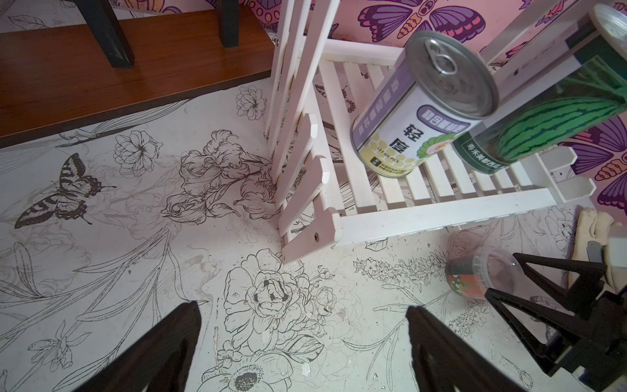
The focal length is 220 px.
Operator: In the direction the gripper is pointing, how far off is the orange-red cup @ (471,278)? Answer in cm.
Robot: 15.5 cm
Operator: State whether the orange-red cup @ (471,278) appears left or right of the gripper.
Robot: Right
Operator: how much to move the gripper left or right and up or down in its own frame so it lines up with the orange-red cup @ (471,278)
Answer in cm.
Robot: 23.0 cm right, then 14.6 cm down
